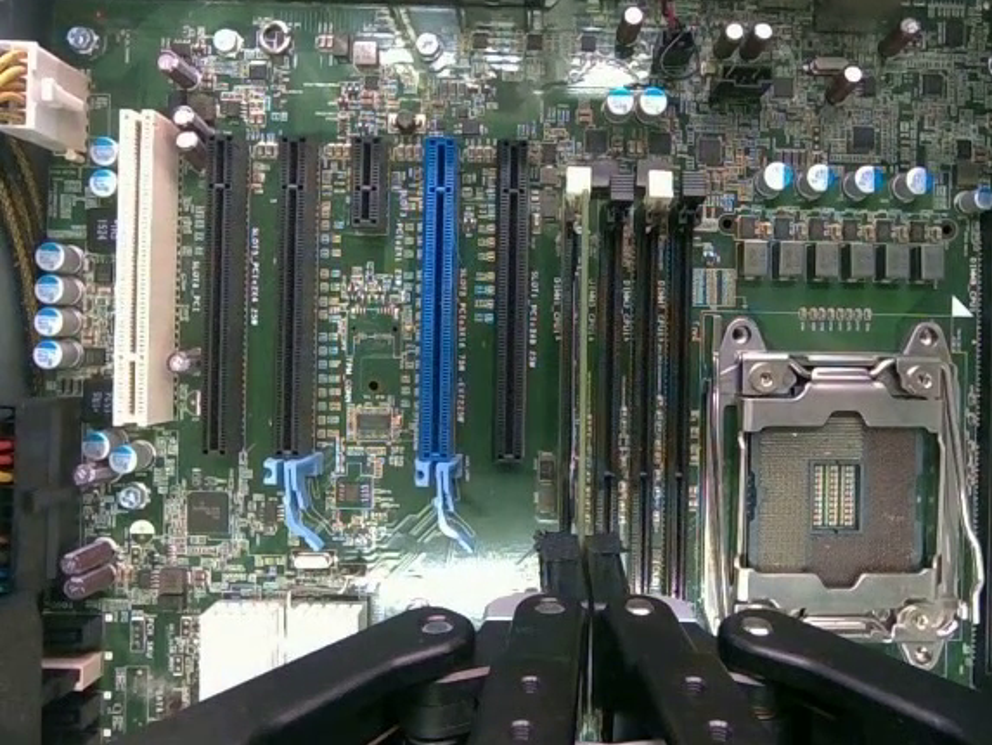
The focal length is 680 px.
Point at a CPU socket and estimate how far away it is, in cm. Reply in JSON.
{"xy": [837, 487], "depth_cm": 19.7}
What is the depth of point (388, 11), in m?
0.198
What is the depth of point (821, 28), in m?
0.201
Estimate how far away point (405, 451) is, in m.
0.198
